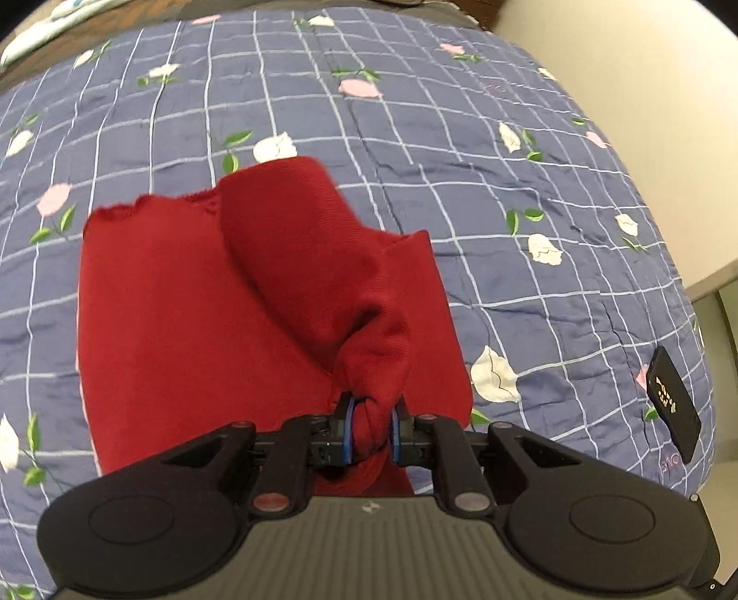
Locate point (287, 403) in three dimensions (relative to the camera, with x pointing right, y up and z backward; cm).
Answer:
(-4.6, -4.5, -18.1)

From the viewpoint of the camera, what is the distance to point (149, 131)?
0.270 metres

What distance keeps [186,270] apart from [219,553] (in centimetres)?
19.2

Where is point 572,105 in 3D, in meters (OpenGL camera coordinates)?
(0.387, 0.413, -0.476)

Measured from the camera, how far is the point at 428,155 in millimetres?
334

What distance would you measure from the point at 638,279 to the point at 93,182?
2.173ft

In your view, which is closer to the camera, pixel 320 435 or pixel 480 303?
pixel 320 435

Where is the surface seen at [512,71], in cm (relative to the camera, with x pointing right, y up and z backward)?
(26.0, 45.9, -46.6)

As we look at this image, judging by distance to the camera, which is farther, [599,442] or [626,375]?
[626,375]

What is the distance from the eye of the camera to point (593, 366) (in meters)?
0.291

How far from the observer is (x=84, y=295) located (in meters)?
0.174

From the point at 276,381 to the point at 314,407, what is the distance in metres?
0.026

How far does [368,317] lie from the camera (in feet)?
0.494

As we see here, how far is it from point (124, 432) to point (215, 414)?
0.205 feet

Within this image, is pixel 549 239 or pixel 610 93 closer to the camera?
pixel 549 239

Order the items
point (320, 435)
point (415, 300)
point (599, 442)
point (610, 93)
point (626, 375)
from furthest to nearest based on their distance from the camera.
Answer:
1. point (610, 93)
2. point (626, 375)
3. point (599, 442)
4. point (415, 300)
5. point (320, 435)

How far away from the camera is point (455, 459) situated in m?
0.077

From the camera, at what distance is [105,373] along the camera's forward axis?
16.3cm

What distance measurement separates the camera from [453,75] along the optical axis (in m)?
0.406

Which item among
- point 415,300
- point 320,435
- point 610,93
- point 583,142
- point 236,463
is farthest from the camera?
point 610,93

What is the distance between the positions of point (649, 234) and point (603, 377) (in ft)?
1.005

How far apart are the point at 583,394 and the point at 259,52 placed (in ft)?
1.848

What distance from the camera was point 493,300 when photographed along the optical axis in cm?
28.7
